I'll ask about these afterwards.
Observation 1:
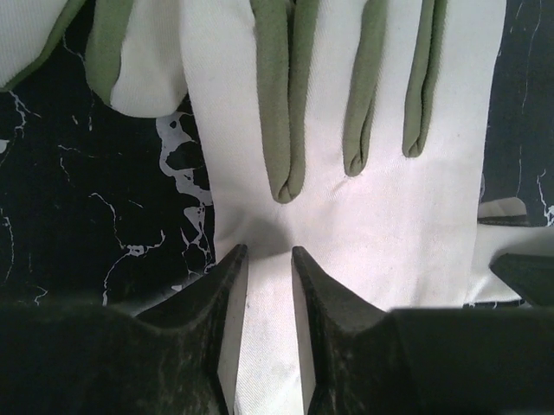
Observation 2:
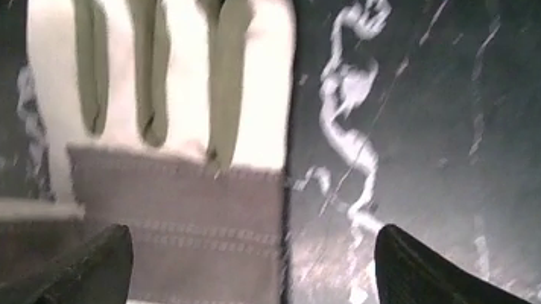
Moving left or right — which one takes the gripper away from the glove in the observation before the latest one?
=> Right.
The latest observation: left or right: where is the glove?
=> Left.
